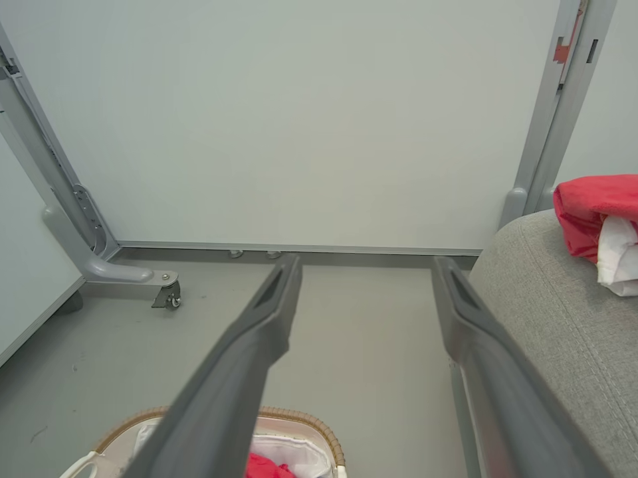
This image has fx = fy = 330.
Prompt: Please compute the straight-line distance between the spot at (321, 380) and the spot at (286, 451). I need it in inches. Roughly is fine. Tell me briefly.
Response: A string stretched from the spot at (321, 380) to the spot at (286, 451) would measure 6in.

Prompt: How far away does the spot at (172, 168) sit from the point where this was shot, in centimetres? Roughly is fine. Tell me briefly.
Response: Measured from the camera, the spot at (172, 168) is 67cm away.

